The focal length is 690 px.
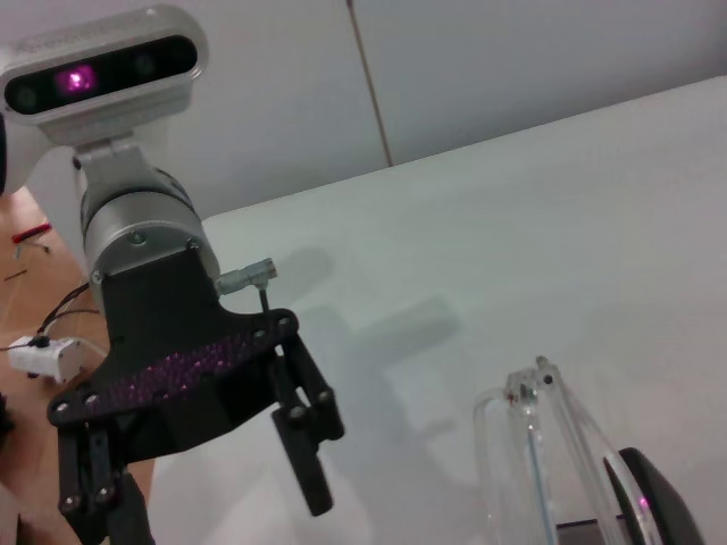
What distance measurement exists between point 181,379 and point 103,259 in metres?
0.082

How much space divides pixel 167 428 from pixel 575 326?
1.071 feet

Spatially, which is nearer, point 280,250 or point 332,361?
point 332,361

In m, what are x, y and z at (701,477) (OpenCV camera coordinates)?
(0.180, 0.111, 0.378)

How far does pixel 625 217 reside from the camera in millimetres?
568

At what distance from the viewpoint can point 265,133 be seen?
71.9 centimetres

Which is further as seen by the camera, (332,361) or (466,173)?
(466,173)

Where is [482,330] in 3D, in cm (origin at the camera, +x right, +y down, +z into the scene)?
(8.1, 4.1, 49.9)

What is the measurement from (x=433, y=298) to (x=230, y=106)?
31.1cm

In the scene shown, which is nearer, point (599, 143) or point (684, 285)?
point (684, 285)

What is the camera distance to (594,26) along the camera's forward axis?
68.1 cm

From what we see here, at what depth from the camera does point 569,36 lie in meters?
0.685

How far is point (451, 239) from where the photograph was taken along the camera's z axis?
1.953ft

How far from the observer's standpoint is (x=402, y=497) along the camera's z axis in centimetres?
40.4

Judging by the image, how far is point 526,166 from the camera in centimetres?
66.1

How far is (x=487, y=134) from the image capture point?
0.745 meters

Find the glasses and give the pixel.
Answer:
(559,455)

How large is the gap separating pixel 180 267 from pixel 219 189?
1.586 feet
